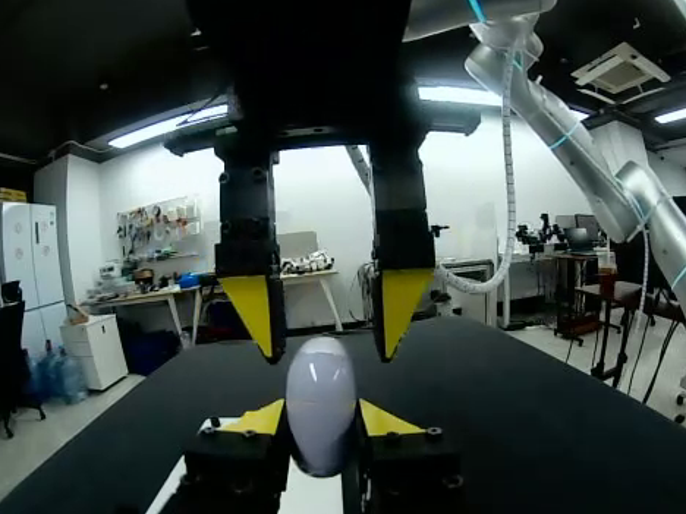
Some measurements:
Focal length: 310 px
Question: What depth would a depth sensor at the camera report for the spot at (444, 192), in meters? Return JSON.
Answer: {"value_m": 3.13}

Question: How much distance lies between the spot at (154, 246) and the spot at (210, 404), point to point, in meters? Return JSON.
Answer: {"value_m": 3.28}

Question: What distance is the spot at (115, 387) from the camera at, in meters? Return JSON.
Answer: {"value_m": 1.99}

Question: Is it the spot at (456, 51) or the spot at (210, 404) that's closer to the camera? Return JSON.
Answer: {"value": "spot at (210, 404)"}

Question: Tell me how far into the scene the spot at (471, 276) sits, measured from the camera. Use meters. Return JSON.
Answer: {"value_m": 2.53}

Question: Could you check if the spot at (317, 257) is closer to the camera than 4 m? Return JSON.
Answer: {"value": true}

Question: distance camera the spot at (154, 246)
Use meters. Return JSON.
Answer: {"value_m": 3.00}

